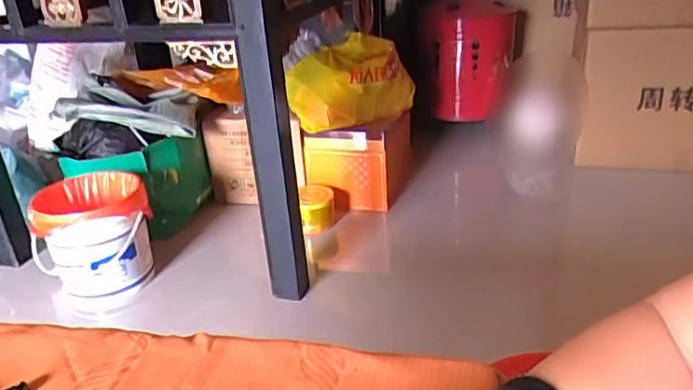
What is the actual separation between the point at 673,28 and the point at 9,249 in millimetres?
2125

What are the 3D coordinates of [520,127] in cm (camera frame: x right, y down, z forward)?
(66.8, -26.0, 223.0)

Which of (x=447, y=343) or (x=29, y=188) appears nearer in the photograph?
(x=29, y=188)

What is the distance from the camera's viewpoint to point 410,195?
196.0 cm

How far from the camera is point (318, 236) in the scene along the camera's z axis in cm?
174.4

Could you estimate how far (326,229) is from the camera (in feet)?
5.79

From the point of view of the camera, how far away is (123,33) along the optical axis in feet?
4.08

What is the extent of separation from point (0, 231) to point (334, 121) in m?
0.99

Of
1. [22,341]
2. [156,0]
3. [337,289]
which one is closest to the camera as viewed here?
[22,341]

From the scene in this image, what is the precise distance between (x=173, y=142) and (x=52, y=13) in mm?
534

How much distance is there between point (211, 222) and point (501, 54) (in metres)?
1.28

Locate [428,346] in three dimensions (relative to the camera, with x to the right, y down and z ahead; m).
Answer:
(0.324, 0.595, 2.278)

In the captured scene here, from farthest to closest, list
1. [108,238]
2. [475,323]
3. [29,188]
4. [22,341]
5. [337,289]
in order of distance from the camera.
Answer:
[475,323]
[337,289]
[29,188]
[108,238]
[22,341]

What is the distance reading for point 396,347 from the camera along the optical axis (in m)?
2.27

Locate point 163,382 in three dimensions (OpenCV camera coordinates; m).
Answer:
(-0.150, 0.153, 0.475)

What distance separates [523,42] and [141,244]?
1663 mm

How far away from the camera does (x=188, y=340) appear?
0.53 m

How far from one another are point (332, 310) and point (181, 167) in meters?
0.74

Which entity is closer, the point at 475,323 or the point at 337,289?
the point at 337,289

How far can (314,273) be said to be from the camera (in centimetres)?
195.5

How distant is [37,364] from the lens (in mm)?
510

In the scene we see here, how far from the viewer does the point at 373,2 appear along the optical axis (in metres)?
2.15

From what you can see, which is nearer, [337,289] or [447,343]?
[337,289]
